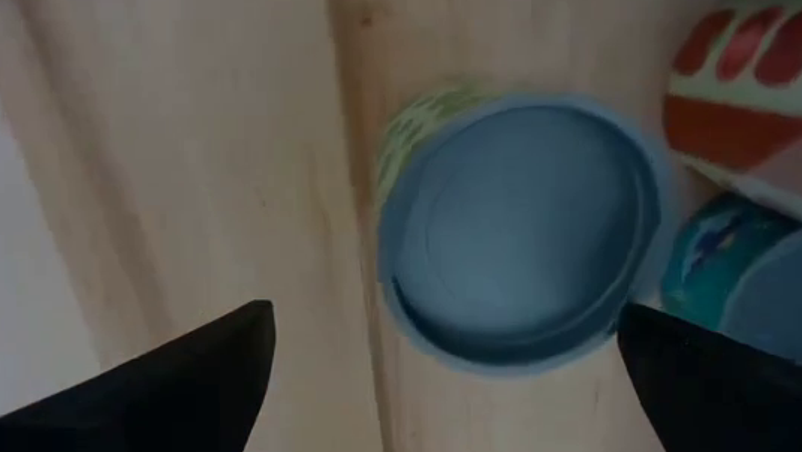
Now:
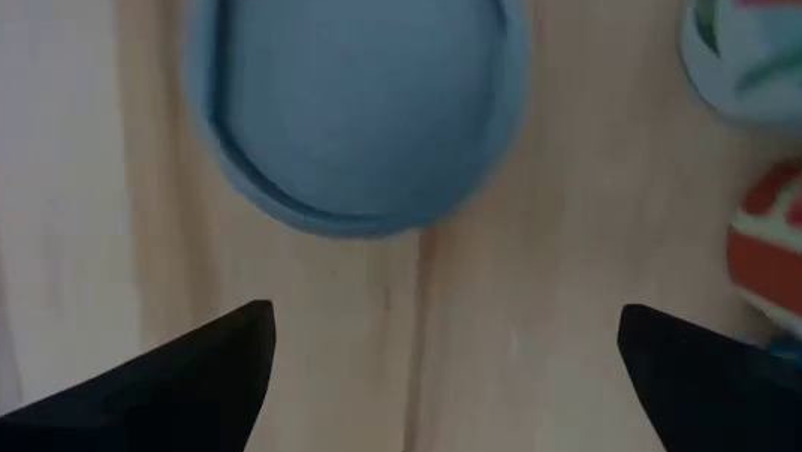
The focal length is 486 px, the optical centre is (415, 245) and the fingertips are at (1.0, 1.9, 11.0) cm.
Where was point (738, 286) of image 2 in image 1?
[677, 152]
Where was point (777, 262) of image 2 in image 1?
[710, 119]
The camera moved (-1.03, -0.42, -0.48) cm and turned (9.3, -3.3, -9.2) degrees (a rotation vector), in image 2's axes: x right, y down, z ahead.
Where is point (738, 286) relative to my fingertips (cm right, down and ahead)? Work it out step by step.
Same point in image 1: (677, 152)
Lens distortion: small, but the shift is too small to rely on once the turn is undone
Estimated depth ≈ 15.6 cm
Right of the camera = (x − centre x) × depth ÷ focal length = (738 − 415) × 15.6 ÷ 486 = 10.4 cm
Down from the camera = (y − centre y) × depth ÷ focal length = (286 − 245) × 15.6 ÷ 486 = 1.3 cm
From the fingertips = (right, down, depth) − fingertips = (10.4, 1.3, 15.6) − (1.0, 1.9, 11.0) = (9.4, -0.6, 4.6) cm
Between the fingers? no
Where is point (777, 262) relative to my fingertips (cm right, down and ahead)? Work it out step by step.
Same point in image 1: (710, 119)
Lens distortion: small
Corrected for the turn = (710, 119) rotated by (-9.3, 3.3, 9.2) degrees = (753, 248)
Disparity in x = 753 − 777 = -24 px
Pixels from centre = 753 − 415 = 338 px
Depth = (focal length × move right − pixels from centre × move ahead) ÷ disparity = (486 × (-1.03) − 338 × (-0.48)) ÷ (-24) = (-500.58 − (-162.24)) ÷ (-24) = -338.34 ÷ (-24) = 14.1 cm
Right of the camera = (x − centre x) × depth ÷ focal length = (777 − 415) × 14.1 ÷ 486 = 10.5 cm
Down from the camera = (y − centre y) × depth ÷ focal length = (262 − 245) × 14.1 ÷ 486 = 0.5 cm
From the fingertips = (right, down, depth) − fingertips = (10.5, 0.5, 14.1) − (1.0, 1.9, 11.0) = (9.5, -1.4, 3.1) cm
Between the fingers? no
